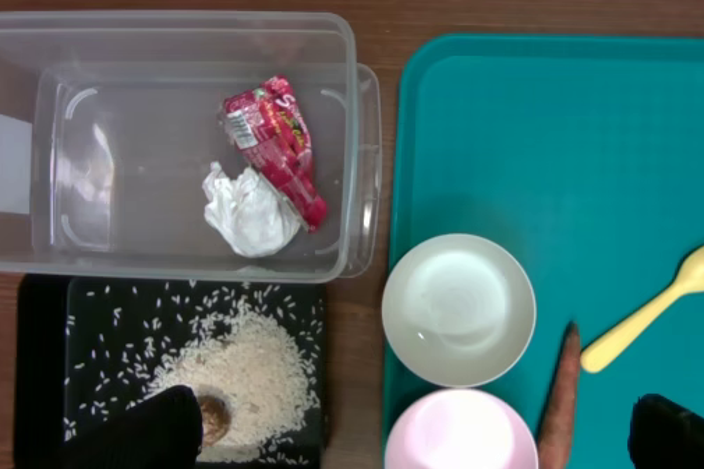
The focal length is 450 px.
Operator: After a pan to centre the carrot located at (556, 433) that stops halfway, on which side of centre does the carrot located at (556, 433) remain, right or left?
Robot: Right.
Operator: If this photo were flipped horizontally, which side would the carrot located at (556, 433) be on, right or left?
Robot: Left.
